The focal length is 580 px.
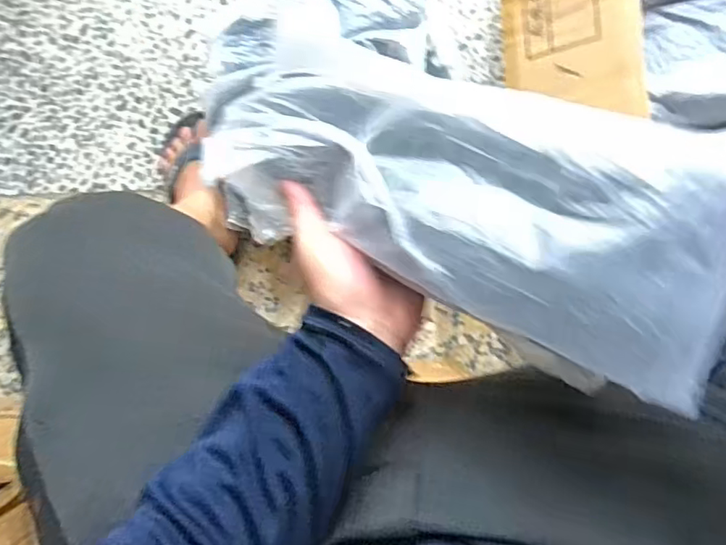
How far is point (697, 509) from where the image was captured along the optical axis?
34.6 centimetres

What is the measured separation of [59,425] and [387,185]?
0.265m

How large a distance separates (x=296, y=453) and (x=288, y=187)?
165 mm

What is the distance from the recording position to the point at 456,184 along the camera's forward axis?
0.307 m

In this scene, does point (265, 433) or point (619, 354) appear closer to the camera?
point (619, 354)

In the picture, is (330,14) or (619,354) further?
(330,14)

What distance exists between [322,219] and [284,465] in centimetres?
14.6

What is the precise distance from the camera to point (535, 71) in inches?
24.11

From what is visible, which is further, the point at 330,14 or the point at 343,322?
the point at 330,14

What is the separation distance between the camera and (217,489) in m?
0.314

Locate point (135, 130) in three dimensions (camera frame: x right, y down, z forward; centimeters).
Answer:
(-35.9, -22.8, 91.2)

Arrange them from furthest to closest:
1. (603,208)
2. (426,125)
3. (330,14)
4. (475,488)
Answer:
(330,14)
(475,488)
(426,125)
(603,208)

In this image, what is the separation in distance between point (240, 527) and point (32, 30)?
3.067 feet

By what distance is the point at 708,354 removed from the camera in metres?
0.253

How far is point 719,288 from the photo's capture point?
25.0 centimetres

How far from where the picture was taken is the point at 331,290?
34.5cm

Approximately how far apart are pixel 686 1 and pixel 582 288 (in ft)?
1.856

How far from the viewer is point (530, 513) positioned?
36.8 centimetres

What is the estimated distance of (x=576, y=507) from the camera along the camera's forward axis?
36.8 centimetres

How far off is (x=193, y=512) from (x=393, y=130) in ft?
0.752

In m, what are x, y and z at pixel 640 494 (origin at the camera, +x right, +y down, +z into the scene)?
(0.170, 0.134, 0.360)

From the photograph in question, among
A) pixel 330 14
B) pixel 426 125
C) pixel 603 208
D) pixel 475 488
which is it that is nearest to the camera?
pixel 603 208

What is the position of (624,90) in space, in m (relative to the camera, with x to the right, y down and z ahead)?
(0.264, -0.183, 0.554)
